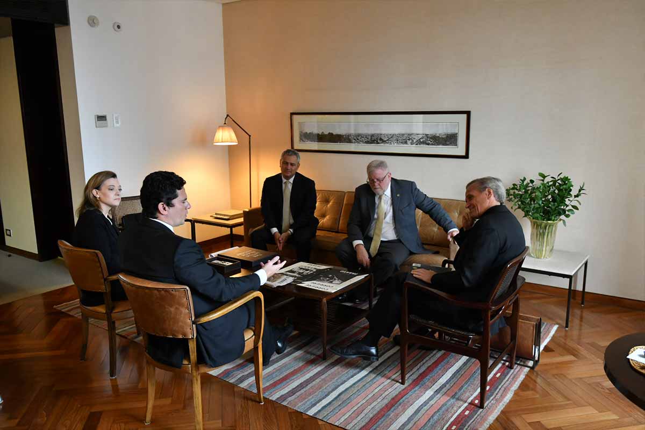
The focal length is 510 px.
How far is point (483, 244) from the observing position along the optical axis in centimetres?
281

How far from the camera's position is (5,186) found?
6.05m

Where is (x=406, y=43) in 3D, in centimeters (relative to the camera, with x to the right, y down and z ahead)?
(85, -173, 511)

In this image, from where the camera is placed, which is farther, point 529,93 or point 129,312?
point 529,93

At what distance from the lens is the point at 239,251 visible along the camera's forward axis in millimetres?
4254

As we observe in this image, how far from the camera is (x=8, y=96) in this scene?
566 centimetres

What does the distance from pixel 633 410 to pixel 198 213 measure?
505 centimetres

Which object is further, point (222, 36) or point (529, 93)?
point (222, 36)

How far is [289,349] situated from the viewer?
144 inches

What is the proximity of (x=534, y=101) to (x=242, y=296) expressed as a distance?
3.30m

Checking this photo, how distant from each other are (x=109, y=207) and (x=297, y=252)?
77.1 inches

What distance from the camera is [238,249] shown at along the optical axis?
4359 mm

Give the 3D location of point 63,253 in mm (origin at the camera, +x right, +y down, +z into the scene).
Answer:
(-1666, 251, 3262)

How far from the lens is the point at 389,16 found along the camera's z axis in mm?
5156

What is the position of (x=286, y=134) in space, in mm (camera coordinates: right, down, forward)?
(-441, -984, 6164)

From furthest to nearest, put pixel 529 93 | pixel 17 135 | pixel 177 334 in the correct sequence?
pixel 17 135, pixel 529 93, pixel 177 334

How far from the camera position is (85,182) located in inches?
201

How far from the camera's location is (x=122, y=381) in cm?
327

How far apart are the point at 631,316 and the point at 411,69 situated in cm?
300

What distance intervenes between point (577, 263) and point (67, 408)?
388cm

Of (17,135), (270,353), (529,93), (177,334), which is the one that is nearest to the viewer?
(177,334)

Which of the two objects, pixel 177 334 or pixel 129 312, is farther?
pixel 129 312

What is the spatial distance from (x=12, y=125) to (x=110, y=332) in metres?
3.63
